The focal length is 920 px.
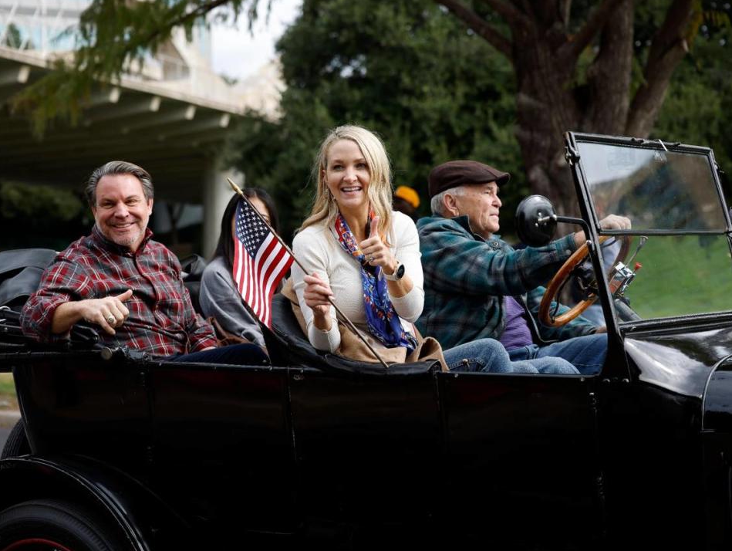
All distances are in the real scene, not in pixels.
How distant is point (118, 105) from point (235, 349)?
2047 centimetres

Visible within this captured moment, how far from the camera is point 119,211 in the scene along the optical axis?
3.22 m

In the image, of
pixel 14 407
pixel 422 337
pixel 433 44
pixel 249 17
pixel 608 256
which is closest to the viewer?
pixel 608 256

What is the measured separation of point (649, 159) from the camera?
2833mm

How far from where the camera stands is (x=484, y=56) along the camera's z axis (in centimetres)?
1800

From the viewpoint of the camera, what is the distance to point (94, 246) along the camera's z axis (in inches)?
127

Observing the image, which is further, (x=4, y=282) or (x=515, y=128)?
(x=515, y=128)

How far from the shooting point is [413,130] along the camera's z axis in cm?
1808

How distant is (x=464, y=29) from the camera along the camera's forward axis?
18817 millimetres

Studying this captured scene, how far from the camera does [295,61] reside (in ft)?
62.8

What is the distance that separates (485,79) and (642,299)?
1573 cm

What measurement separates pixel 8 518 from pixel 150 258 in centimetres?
104

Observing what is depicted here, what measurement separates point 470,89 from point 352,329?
52.7 ft

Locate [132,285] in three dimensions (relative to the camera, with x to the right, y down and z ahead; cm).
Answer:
(-82, 4, 322)

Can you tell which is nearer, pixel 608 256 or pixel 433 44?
pixel 608 256

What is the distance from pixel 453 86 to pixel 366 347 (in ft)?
52.6

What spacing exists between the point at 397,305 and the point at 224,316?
5.67ft

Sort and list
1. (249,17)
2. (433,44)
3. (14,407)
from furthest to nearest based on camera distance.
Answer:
(433,44) → (249,17) → (14,407)

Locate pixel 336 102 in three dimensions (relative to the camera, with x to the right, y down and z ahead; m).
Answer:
(-0.59, -3.46, 18.36)

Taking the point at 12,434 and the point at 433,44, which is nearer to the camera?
the point at 12,434

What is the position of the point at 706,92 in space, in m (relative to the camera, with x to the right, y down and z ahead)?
(6.45, -3.47, 17.43)

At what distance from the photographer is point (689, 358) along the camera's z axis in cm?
229

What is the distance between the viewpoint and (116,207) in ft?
10.6
